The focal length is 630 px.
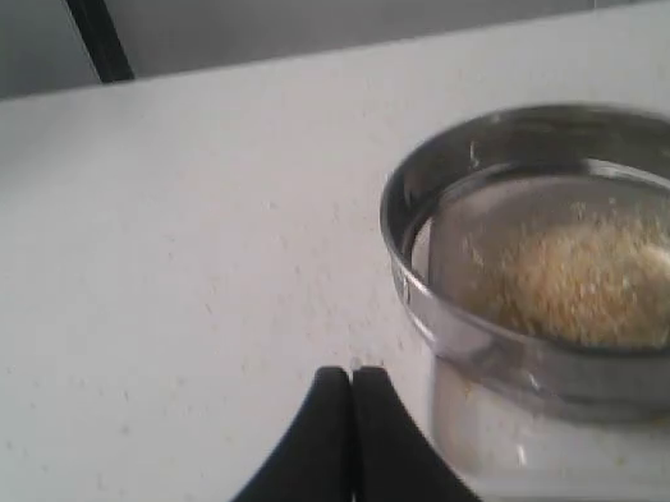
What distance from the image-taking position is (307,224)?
0.447 metres

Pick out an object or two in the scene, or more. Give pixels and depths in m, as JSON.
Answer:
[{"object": "white tray", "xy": [573, 457], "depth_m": 0.274}, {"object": "sieve", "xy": [579, 254], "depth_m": 0.332}]

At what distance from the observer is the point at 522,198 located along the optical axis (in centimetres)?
39.6

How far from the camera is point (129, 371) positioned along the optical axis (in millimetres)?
362

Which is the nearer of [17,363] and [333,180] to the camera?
[17,363]

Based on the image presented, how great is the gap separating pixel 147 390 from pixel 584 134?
0.993ft

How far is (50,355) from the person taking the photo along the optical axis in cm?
38.5

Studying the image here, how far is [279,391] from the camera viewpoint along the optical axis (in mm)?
331

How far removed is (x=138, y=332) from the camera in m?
0.387

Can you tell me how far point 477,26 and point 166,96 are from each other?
505 mm

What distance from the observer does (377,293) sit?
1.238ft

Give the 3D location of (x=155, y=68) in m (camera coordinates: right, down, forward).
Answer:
(-0.293, -0.298, 1.031)

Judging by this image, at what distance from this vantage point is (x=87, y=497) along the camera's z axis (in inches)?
11.85

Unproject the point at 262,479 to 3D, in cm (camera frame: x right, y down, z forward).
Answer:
(-0.9, 2.9, 8.0)

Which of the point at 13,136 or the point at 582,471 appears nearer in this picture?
the point at 582,471

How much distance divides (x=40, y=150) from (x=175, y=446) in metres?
0.415

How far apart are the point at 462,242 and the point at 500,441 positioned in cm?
12.7

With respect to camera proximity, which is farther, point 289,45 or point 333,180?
point 289,45
